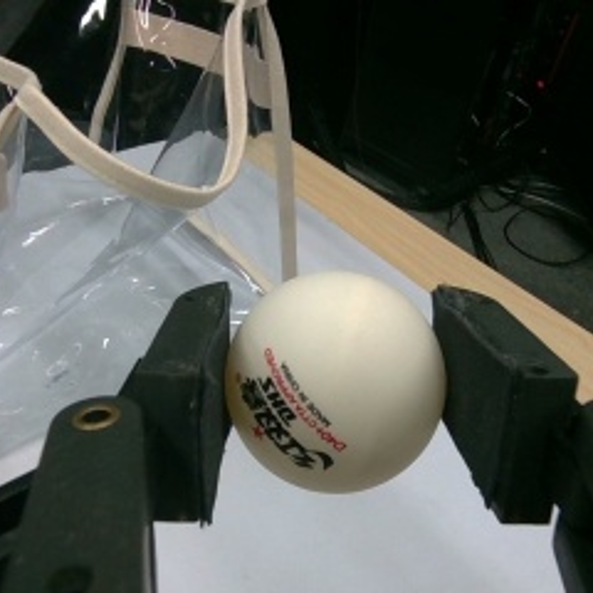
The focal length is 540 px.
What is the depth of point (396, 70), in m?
1.488
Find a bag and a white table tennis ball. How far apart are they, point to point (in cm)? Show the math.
Bag: at (6, 208), depth ≈ 23.7 cm
White table tennis ball: at (334, 357), depth ≈ 8.3 cm
Difference in the image plane ≈ 14.0 cm
Depth difference = 23.7 − 8.3 = 15.4 cm
Straight-line distance = √(difference in the image plane² + depth difference²) = √(14.0² + 15.4²) = 20.8 cm
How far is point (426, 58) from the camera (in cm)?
142.6
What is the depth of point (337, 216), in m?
0.524
